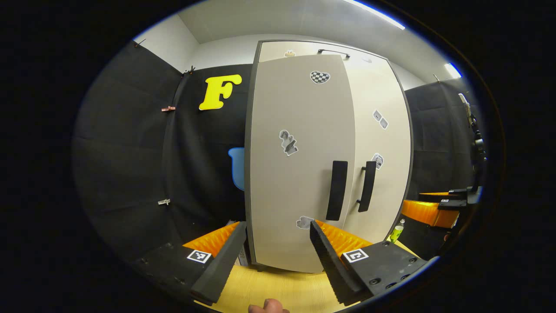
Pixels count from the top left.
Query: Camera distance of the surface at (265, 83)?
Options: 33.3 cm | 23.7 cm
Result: 33.3 cm
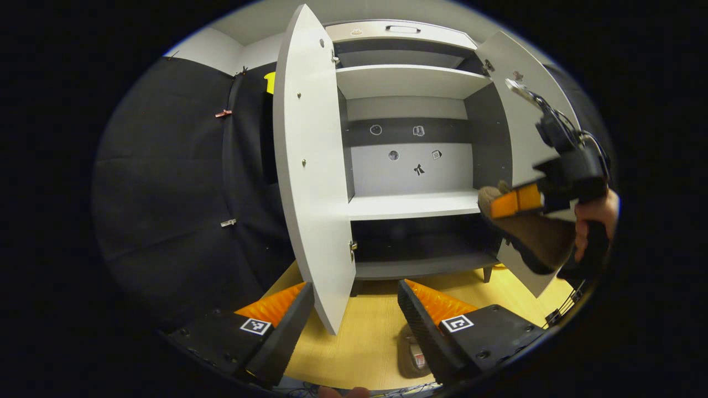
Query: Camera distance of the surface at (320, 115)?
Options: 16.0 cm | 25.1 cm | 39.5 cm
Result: 25.1 cm
